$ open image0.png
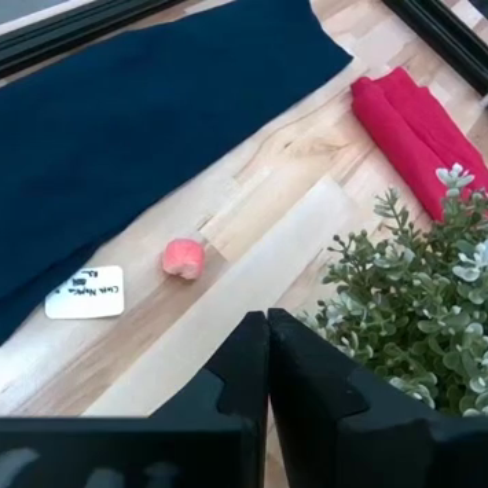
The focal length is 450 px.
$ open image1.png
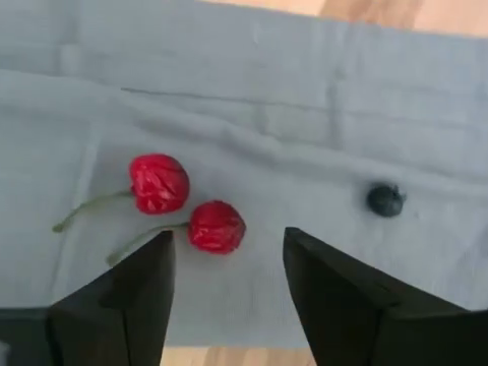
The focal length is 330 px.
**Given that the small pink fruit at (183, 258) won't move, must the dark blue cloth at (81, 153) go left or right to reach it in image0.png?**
right

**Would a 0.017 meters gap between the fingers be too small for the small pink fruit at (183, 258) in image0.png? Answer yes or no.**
yes

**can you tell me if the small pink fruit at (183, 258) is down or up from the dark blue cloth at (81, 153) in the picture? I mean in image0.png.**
down

